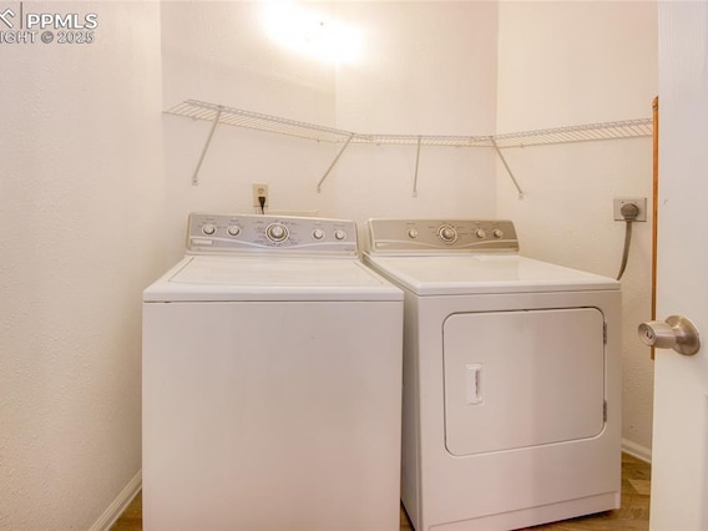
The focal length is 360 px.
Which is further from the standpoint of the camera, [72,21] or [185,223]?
[185,223]

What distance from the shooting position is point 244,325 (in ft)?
3.06

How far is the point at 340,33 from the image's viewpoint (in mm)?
2030

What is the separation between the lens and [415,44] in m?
2.10

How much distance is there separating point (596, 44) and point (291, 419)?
2096 mm

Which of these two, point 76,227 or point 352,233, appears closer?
point 76,227

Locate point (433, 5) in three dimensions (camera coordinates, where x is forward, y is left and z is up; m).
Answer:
(2.09, -0.45, 1.51)

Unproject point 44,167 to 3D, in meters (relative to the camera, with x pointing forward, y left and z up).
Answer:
(0.92, 0.83, 0.26)

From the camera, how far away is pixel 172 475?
0.92 meters

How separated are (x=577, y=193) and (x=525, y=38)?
95 cm

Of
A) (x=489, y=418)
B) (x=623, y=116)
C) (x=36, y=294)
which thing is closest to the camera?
(x=36, y=294)

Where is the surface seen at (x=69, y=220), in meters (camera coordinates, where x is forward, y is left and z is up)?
(1.01, 0.83, 0.13)

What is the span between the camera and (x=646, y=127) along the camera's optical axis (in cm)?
160

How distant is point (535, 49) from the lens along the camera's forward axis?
1986 mm

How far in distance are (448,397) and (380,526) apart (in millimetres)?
410

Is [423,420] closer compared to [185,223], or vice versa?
[423,420]

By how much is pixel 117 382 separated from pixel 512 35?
261 centimetres

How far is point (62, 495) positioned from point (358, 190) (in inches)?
69.4

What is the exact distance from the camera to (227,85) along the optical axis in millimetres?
1767

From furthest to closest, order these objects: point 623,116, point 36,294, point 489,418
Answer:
point 623,116 > point 489,418 > point 36,294

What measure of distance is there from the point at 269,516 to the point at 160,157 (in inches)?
58.3

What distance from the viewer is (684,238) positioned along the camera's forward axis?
0.56m

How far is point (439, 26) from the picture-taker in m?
2.11
